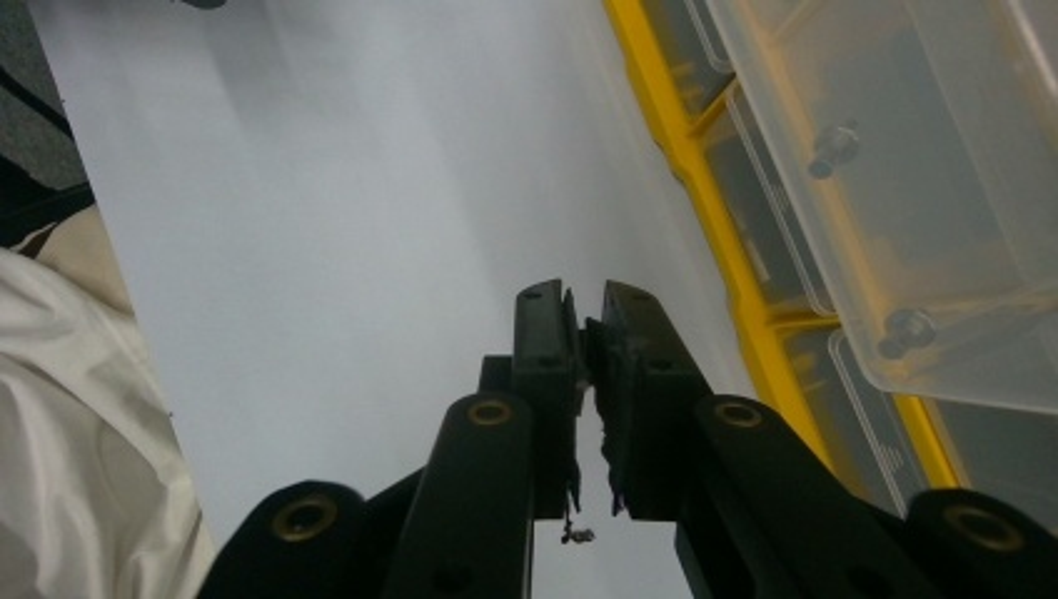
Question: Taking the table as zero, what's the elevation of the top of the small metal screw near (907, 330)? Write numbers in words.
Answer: Fourteen centimetres

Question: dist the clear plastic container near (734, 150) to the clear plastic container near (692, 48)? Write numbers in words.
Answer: Six centimetres

